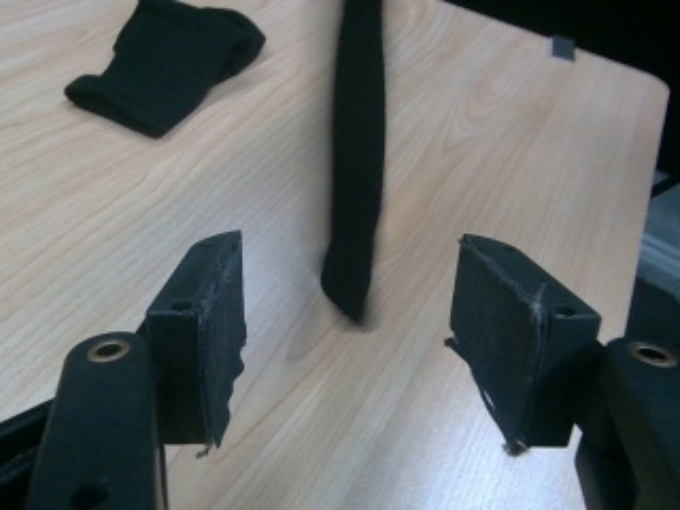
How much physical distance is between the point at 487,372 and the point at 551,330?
0.86 inches

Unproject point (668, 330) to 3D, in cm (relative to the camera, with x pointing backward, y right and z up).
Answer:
(-27.7, 18.7, -4.3)

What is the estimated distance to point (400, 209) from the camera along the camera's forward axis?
0.27 metres

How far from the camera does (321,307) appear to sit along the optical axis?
0.21m

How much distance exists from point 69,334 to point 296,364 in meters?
0.10

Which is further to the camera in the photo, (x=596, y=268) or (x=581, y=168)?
(x=581, y=168)

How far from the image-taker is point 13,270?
199 mm

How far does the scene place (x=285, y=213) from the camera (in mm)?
251

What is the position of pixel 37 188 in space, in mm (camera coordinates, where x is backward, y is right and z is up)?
(-233, -162, 36)

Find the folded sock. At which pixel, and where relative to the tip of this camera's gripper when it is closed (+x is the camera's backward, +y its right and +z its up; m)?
[166, 58], offset (-0.187, -0.119, 0.139)

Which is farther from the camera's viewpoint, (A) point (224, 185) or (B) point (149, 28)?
(B) point (149, 28)

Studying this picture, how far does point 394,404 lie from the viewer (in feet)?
0.62

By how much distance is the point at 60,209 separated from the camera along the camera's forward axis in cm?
22.6

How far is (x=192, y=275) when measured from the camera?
0.272 ft

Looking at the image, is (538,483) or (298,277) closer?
(538,483)

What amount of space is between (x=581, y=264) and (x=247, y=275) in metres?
0.18

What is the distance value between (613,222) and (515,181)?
62 millimetres

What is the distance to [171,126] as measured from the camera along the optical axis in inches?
11.00
